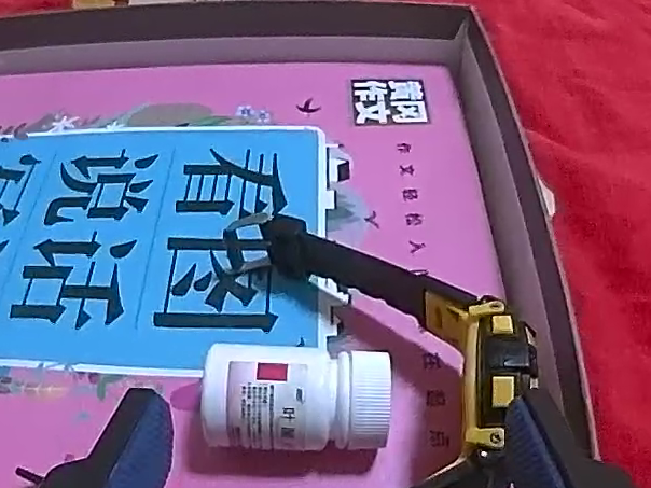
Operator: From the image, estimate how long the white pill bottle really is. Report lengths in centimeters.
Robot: 4.6 centimeters
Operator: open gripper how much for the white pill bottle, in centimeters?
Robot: 2.7 centimeters
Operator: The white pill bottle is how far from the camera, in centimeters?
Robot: 15.5 centimeters
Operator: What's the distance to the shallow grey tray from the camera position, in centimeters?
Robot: 23.0 centimeters
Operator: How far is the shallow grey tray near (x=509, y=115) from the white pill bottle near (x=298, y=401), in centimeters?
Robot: 13.1 centimeters
